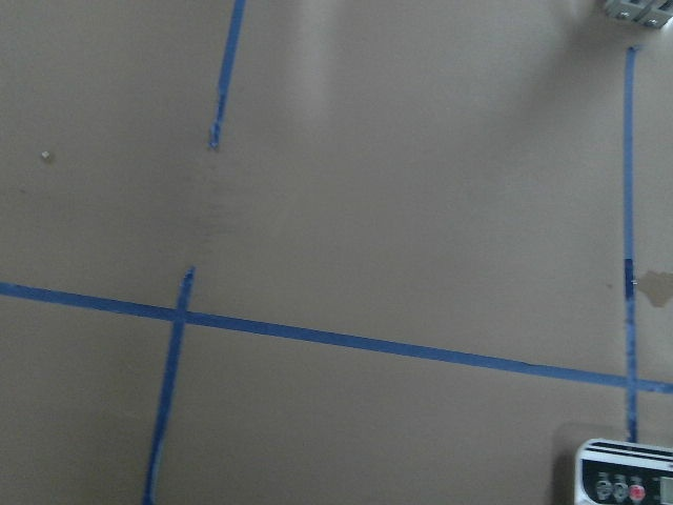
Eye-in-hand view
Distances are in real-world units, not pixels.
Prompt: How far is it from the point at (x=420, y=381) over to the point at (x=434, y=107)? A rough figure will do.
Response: 25 centimetres

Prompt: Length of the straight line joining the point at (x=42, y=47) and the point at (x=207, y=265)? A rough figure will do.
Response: 24 centimetres

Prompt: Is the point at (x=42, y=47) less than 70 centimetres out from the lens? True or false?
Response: True

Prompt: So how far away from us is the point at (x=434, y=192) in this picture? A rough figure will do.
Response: 45 centimetres

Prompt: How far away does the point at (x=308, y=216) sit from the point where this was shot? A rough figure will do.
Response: 43 centimetres

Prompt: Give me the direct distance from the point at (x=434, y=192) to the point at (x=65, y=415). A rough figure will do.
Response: 36 centimetres

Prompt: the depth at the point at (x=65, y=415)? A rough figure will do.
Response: 38 centimetres

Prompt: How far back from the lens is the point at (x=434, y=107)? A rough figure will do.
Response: 47 centimetres

